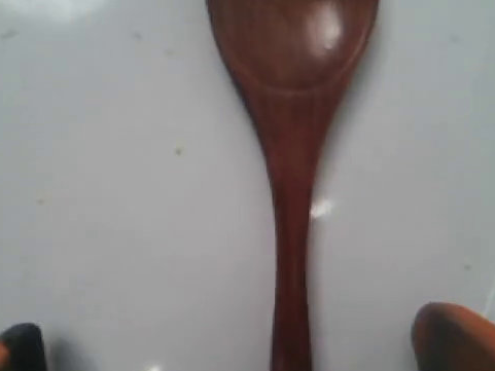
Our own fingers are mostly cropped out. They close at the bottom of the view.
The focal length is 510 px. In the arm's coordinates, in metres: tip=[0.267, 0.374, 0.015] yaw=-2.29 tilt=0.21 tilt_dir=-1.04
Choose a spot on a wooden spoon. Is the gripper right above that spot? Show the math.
Wooden spoon: at (290, 248)
Going straight down, the gripper lands at: (231, 328)
Error right in the picture ≈ 0.013 m
Error up in the picture ≈ 0.025 m
Picture right, in the arm's axes = (cos(yaw), sin(yaw)) = (cos(-2.29), sin(-2.29)) = (-0.659, -0.752)
Picture up, in the arm's axes = (-sin(yaw), cos(yaw)) = (0.752, -0.659)
Move = error right * picture right + error up * picture up = 0.013 * (-0.659, -0.752) + 0.025 * (0.752, -0.659) = (0.010, -0.026) m
Goal = tip + move = (0.267, 0.374) + (0.010, -0.026) = (0.277, 0.348) m
Distance to move = sqrt(0.010^2 + (-0.026)^2) = 0.028 m
Lined up (within 0.02 m)? 0.028 >= 0.02, so no
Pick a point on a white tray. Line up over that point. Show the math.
White tray: at (90, 197)
Going straight down, the gripper lands at: (231, 328)
Error right in the picture ≈ -0.038 m
Error up in the picture ≈ 0.034 m
Picture right, in the arm's axes = (cos(yaw), sin(yaw)) = (cos(-2.29), sin(-2.29)) = (-0.659, -0.752)
Picture up, in the arm's axes = (-sin(yaw), cos(yaw)) = (0.752, -0.659)
Move = error right * picture right + error up * picture up = -0.038 * (-0.659, -0.752) + 0.034 * (0.752, -0.659) = (0.051, 0.006) m
Goal = tip + move = (0.267, 0.374) + (0.051, 0.006) = (0.318, 0.380) m
Distance to move = sqrt(0.051^2 + 0.006^2) = 0.051 m
Lined up already (within 0.02 m)? 0.051 >= 0.02, so no
